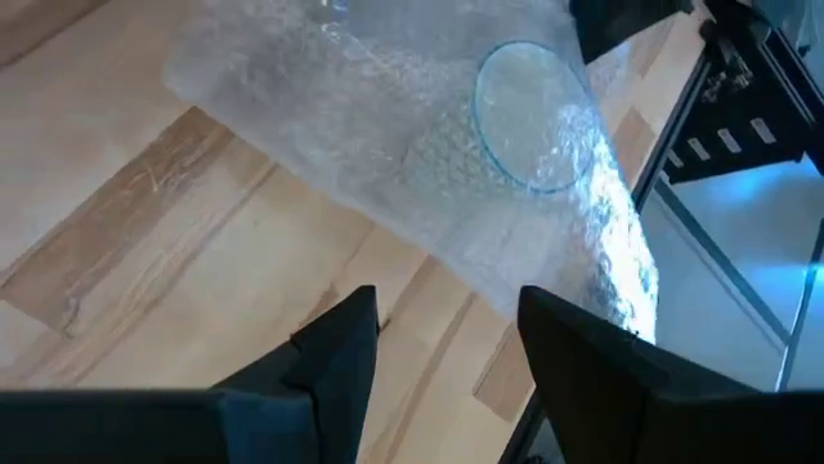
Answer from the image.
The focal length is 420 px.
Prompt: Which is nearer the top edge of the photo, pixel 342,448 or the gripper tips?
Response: The gripper tips.

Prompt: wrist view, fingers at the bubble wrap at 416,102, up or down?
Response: Up.

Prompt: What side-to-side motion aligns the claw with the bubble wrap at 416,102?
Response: Left 0.010 m.

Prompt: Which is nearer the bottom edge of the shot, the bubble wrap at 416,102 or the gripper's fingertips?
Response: The gripper's fingertips.

